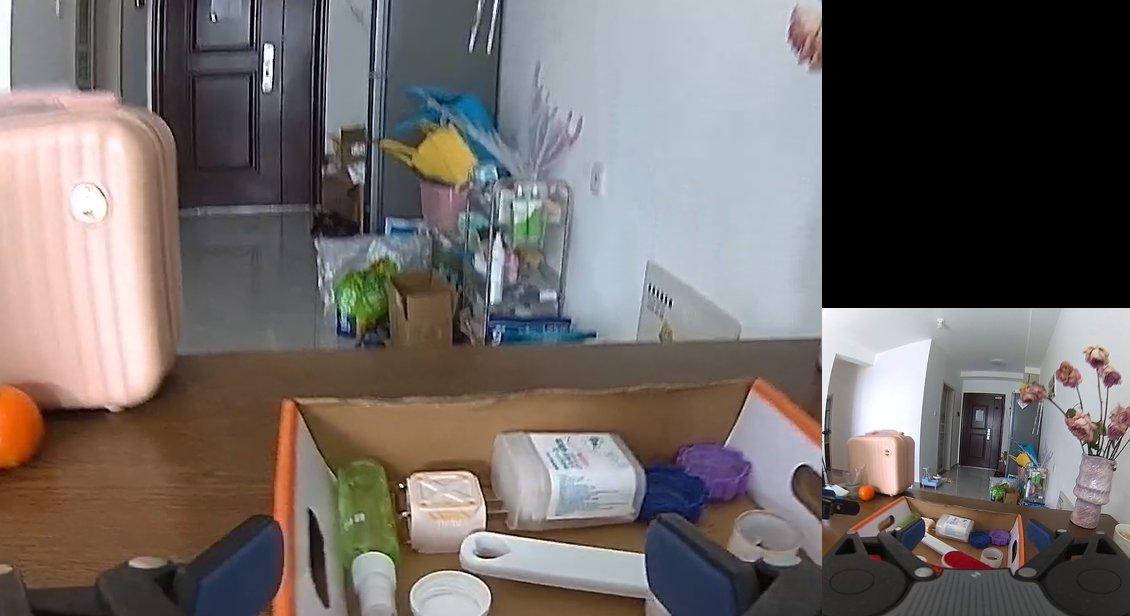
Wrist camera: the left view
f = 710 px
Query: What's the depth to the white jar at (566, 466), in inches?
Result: 16.1in
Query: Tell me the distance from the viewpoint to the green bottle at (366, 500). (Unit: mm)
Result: 396mm
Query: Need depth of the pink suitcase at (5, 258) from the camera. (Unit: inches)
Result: 17.3in
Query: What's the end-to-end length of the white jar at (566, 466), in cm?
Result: 9.2cm
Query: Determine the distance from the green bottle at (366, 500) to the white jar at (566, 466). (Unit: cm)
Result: 11.8cm
